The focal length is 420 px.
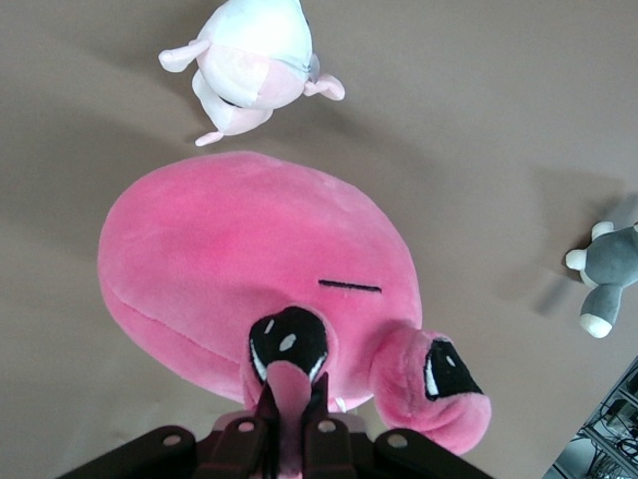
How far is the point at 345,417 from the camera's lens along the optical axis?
0.432 ft

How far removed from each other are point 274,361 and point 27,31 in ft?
1.555

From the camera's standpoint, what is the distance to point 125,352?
591 millimetres

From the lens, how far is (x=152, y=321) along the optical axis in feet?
0.633

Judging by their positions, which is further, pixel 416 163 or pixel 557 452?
pixel 557 452

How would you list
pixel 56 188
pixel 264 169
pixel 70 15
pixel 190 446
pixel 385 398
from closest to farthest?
1. pixel 190 446
2. pixel 385 398
3. pixel 264 169
4. pixel 70 15
5. pixel 56 188

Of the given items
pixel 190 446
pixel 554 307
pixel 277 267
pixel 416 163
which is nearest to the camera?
pixel 190 446

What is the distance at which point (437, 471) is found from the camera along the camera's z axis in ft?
0.314

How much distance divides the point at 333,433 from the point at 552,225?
77.1 cm

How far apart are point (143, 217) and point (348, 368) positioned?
0.389ft

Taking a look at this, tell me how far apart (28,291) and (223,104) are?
0.340 metres

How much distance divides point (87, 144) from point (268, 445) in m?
0.472

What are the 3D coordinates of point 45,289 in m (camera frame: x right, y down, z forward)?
(-0.344, 0.063, 0.528)

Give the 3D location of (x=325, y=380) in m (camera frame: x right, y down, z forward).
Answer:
(0.002, 0.051, 0.151)

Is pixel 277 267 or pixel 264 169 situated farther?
pixel 264 169

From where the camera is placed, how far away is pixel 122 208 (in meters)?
0.206

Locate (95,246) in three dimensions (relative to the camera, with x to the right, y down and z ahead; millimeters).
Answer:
(-280, 8, 528)

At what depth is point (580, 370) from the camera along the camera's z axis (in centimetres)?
95.2

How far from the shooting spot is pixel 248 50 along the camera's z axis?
0.354 meters

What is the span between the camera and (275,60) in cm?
36.4

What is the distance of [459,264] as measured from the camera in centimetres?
72.1

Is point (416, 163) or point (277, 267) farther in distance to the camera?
point (416, 163)

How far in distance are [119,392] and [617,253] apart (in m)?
0.860
